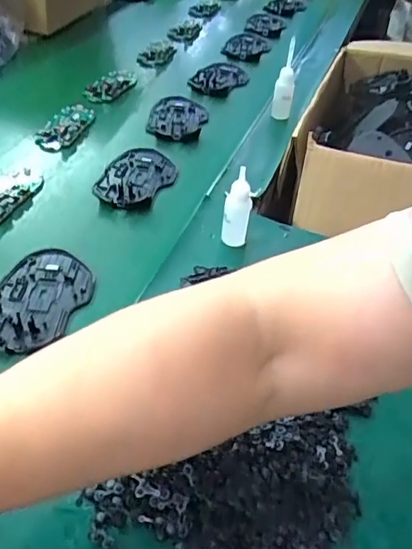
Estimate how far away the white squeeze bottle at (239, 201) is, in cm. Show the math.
Opposite edges: (245, 166), (225, 244)
Actual span ~ 7.2 cm
Span in the image = sqrt((245 - 225)**2 + (244 - 166)**2) = 81 px
Focal length ~ 510 px
Distance from the camera = focal length * actual span / span in the image = 510 * 7.2 / 81 = 45.3 cm
